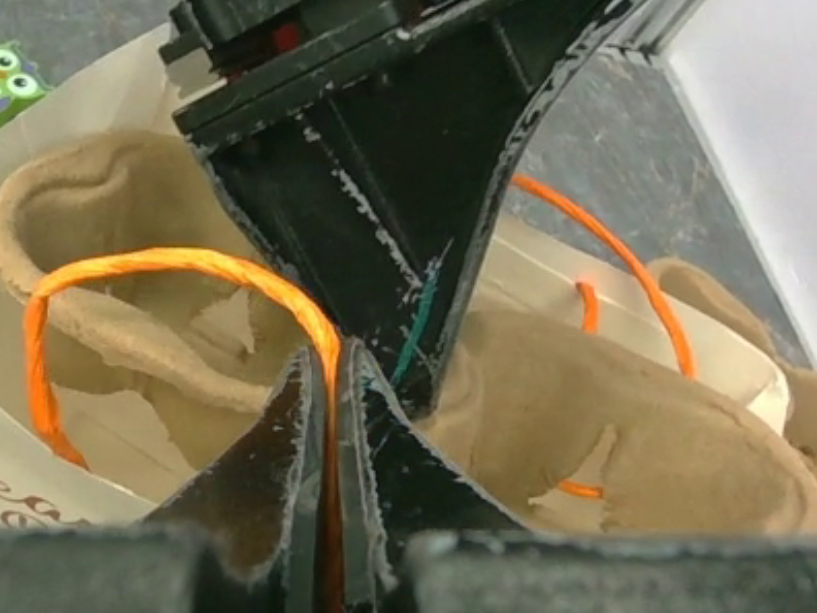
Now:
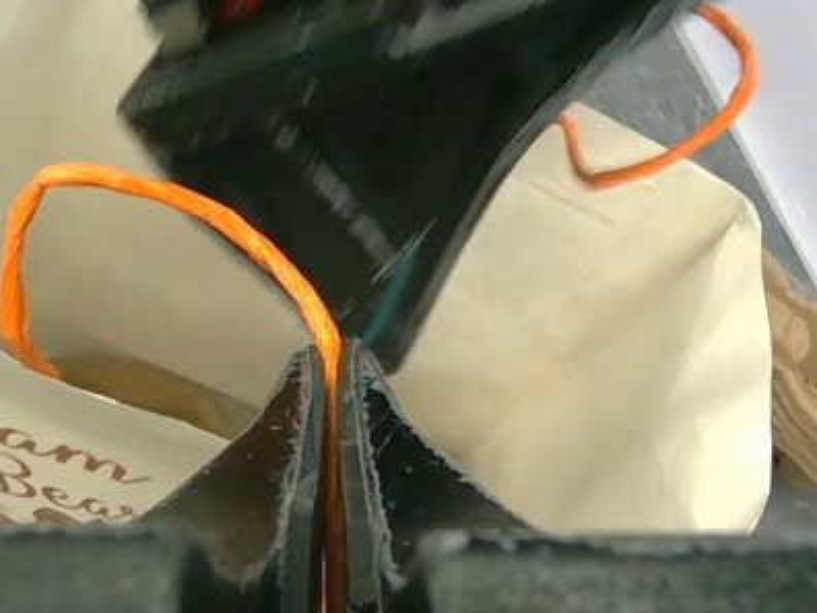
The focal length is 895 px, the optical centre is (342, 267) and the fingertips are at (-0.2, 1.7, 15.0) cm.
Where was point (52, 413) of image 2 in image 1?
[76, 494]
